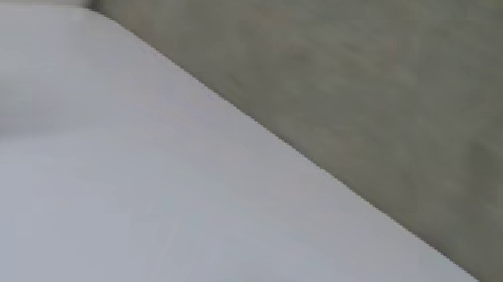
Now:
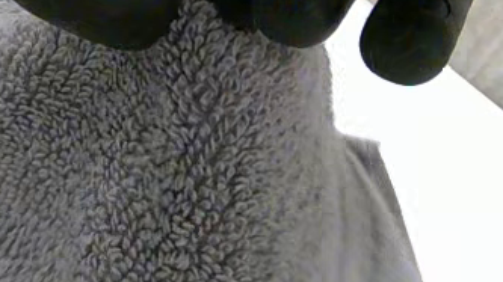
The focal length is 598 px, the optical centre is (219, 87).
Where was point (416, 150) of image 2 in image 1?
out of view
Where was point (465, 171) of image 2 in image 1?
out of view
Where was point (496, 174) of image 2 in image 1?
out of view
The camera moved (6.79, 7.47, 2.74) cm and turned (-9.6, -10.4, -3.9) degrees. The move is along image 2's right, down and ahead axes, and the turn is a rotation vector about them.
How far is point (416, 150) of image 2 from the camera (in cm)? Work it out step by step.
Match in image 1: out of view, so can't triangulate
Depth by eye ≈ 48.6 cm
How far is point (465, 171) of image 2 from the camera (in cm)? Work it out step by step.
Match in image 1: out of view, so can't triangulate
Depth by eye ≈ 48.2 cm
